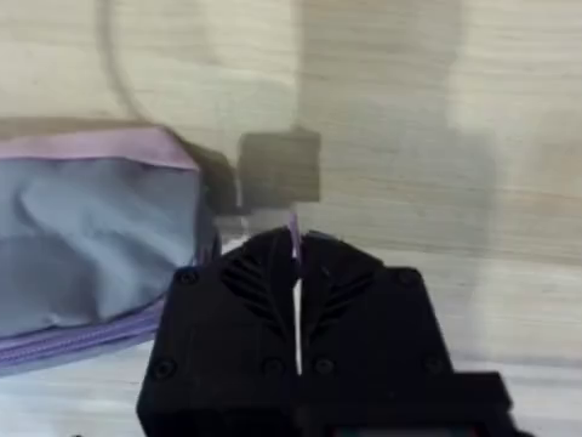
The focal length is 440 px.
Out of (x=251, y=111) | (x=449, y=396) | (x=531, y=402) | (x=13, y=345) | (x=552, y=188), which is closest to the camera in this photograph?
(x=449, y=396)

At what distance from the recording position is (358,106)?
206mm

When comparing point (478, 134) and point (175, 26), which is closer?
point (175, 26)

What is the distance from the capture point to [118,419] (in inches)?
13.44

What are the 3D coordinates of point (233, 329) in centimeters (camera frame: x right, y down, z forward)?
(-1.6, 3.0, 12.1)

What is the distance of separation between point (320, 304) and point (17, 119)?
17.3 centimetres

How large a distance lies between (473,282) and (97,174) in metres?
0.21

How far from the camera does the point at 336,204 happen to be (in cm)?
23.5

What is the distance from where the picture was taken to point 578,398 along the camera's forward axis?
0.33 m

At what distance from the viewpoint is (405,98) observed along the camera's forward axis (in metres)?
0.20

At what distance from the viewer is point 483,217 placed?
0.786 ft

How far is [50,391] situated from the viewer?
1.058 ft

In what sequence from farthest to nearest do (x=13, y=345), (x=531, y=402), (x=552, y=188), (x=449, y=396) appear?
(x=531, y=402) → (x=552, y=188) → (x=13, y=345) → (x=449, y=396)

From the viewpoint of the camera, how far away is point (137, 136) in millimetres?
205

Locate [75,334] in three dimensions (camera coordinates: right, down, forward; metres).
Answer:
(-0.090, 0.049, 0.188)

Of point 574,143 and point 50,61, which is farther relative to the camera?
point 574,143

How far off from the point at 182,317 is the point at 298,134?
0.379 feet

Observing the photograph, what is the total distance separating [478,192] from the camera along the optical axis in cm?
23.1

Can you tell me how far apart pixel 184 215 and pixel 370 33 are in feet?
0.37

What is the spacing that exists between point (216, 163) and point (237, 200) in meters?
0.02

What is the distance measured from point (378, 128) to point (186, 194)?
0.316 ft

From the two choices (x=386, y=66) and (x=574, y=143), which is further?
(x=574, y=143)

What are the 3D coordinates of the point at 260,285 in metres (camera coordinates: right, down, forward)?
(-0.010, 0.021, 0.141)
